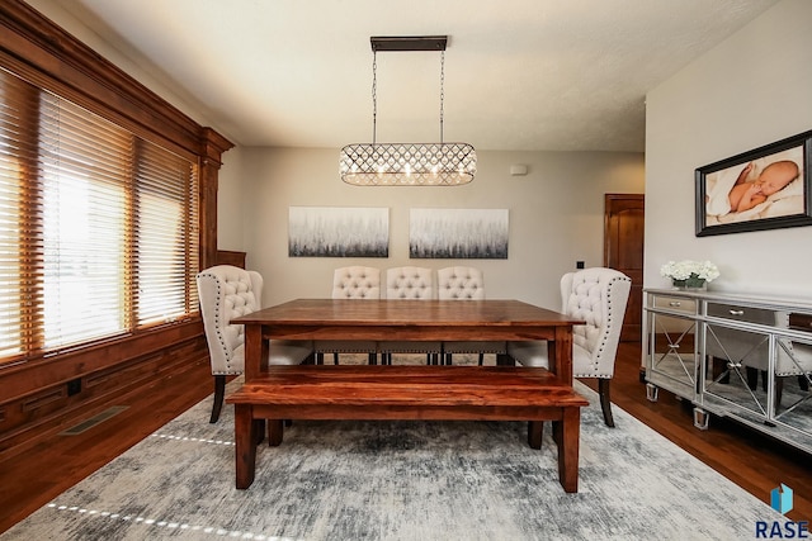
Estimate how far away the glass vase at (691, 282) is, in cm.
242.2
